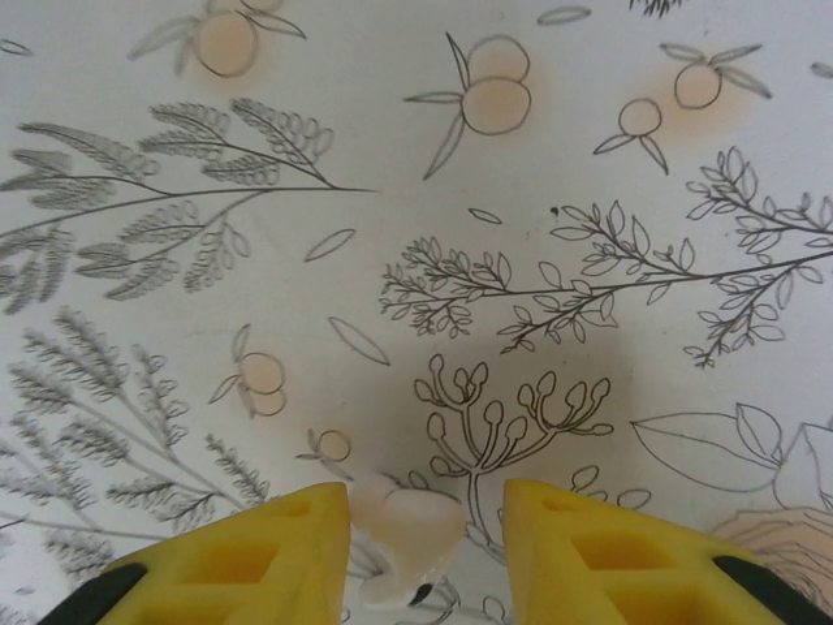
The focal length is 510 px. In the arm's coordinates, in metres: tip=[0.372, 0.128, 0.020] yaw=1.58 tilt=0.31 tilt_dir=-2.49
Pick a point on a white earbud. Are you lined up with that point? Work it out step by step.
White earbud: pixel (406, 529)
Going straight down, the gripper lands at: (432, 487)
Error right in the image ≈ -0.005 m
Error up in the image ≈ -0.008 m
Image right, in the arm's axes = (cos(yaw), sin(yaw)) = (cos(1.58), sin(1.58)) = (-0.009, 1.000)
Image up, in the arm's axes = (-sin(yaw), cos(yaw)) = (-1.000, -0.009)
Move = error right · image right + error up · image up = -0.005 · (-0.009, 1.000) + (-0.008) · (-1.000, -0.009) = (0.008, -0.005) m
New position = tip + move = (0.372, 0.128) + (0.008, -0.005) = (0.380, 0.123) m
Distance to move = √(0.008² + (-0.005)²) = 0.009 m
Lined up (within 0.02 m)? 0.009 < 0.02, so yes
